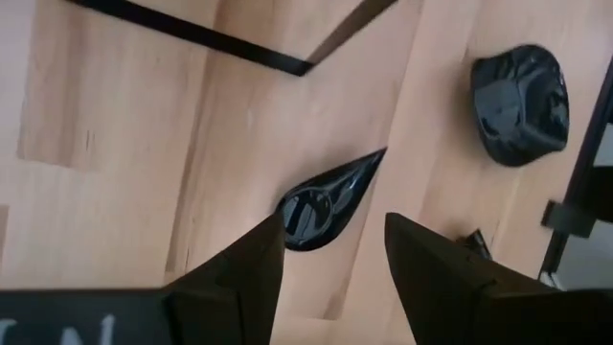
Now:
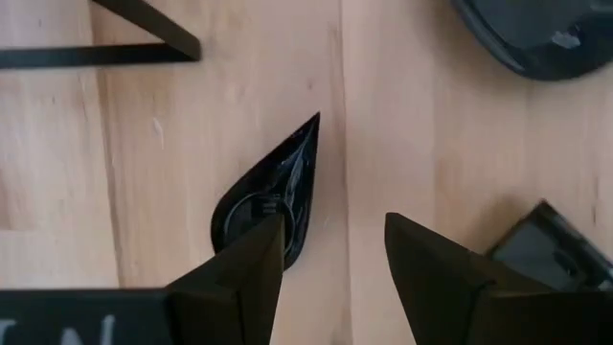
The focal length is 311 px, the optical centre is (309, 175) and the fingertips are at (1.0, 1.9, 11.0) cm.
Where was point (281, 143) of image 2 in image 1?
[347, 162]
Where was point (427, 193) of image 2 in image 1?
[417, 209]
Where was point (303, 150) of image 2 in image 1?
[360, 175]
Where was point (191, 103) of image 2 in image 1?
[281, 106]
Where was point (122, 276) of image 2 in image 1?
[177, 229]
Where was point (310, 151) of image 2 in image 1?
[366, 178]
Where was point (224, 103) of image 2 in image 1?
[307, 114]
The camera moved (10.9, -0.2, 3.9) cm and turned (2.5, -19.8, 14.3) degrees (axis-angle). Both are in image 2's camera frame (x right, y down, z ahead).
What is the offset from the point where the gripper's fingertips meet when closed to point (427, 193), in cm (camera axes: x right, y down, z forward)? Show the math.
Match in image 1: (417, 209)
Lens distortion: small
Corrected for the turn = (417, 209) rotated by (-2.5, 19.8, -14.3) degrees = (569, 182)
Shift in x = 569 - 427 = 142 px
Pixels from centre = 569 - 309 = 260 px
Depth = (focal length * move right - pixels from centre * move ahead) / shift = (311 * 10.9 - 260 * 3.9) / 142 = (3389.9 - 1014) / 142 = 2375.9 / 142 = 16.7 cm
Right of the camera = (x - centre x) * depth / focal length = (427 - 309) * 16.7 / 311 = 6.3 cm
Down from the camera = (y - centre y) * depth / focal length = (193 - 175) * 16.7 / 311 = 1.0 cm
Offset = (right, down, depth) - fingertips = (6.3, 1.0, 16.7) - (1.0, 1.9, 11.0) = (5.3, -0.9, 5.7) cm
Between the fingers? no
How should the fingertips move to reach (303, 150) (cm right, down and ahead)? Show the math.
Match in image 1: (360, 175)
Lens distortion: small
Corrected for the turn = (360, 175) rotated by (-2.5, 19.8, -14.3) degrees = (481, 161)
Shift in x = 481 - 303 = 178 px
Pixels from centre = 481 - 309 = 172 px
Depth = (focal length * move right - pixels from centre * move ahead) / shift = (311 * 10.9 - 172 * 3.9) / 178 = (3389.9 - 670.8) / 178 = 2719.1 / 178 = 15.3 cm
Right of the camera = (x - centre x) * depth / focal length = (303 - 309) * 15.3 / 311 = -0.3 cm
Down from the camera = (y - centre y) * depth / focal length = (150 - 175) * 15.3 / 311 = -1.2 cm
Offset = (right, down, depth) - fingertips = (-0.3, -1.2, 15.3) - (1.0, 1.9, 11.0) = (-1.3, -3.1, 4.3) cm
Between the fingers? no
